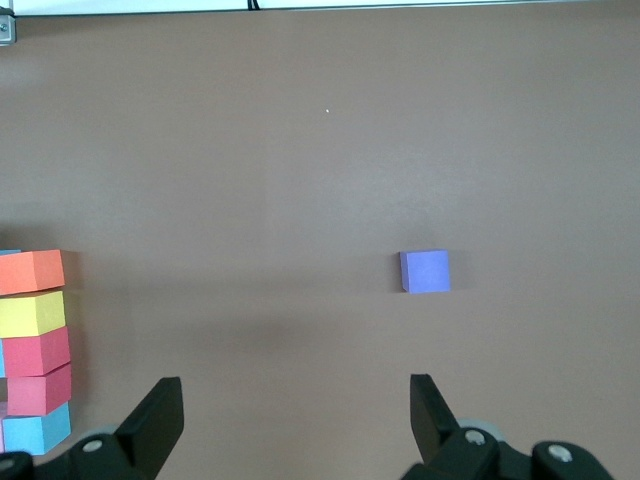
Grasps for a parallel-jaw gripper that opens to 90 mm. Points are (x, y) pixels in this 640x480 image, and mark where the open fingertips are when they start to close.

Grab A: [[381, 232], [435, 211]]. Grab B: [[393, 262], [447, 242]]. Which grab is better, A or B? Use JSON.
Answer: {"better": "B", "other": "misses"}

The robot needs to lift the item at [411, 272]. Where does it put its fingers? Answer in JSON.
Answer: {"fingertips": [[422, 294], [423, 244]]}

